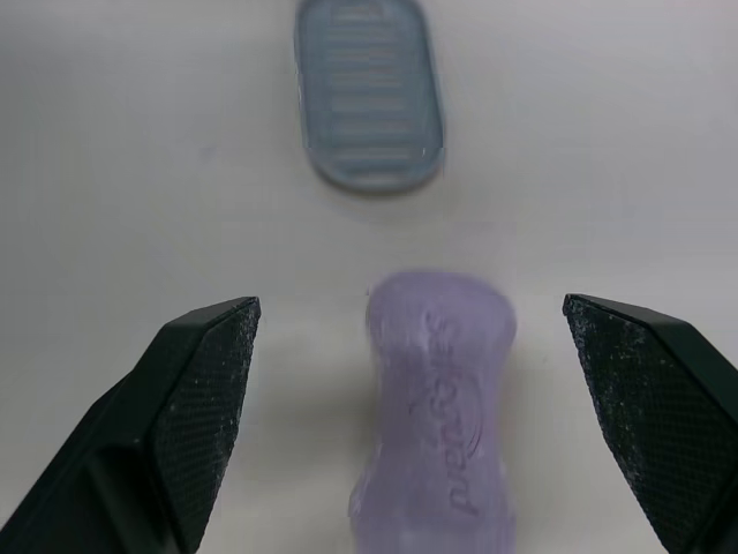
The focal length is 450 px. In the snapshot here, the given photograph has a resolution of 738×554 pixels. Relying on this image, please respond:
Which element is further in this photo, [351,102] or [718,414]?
[351,102]

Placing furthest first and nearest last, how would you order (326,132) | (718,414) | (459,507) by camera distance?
(326,132) → (459,507) → (718,414)

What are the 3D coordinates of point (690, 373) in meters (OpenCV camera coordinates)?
(0.046, 0.014, 0.065)

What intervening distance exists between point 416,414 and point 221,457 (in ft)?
0.196

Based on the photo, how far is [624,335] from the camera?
8.0cm

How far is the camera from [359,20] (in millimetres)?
195

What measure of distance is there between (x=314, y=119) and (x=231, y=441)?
0.134m

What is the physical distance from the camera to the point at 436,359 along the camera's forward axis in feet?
0.433

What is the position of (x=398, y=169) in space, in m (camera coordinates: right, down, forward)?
(0.011, -0.043, 0.179)

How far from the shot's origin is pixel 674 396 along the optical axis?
67mm

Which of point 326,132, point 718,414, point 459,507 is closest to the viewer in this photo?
point 718,414

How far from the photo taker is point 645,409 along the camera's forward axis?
0.074 meters

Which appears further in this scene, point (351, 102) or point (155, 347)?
point (351, 102)

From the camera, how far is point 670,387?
6.8 centimetres

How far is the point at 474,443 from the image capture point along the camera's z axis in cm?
12.5

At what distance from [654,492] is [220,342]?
0.076 metres

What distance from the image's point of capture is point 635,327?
0.077 m

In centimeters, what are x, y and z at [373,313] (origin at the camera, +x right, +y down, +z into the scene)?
(0.1, 1.1, 14.8)

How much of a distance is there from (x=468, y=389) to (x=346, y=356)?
0.040 meters

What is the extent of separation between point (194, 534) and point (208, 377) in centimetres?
2.4

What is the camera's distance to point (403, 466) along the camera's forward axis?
120 mm

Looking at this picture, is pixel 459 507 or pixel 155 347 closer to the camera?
pixel 155 347
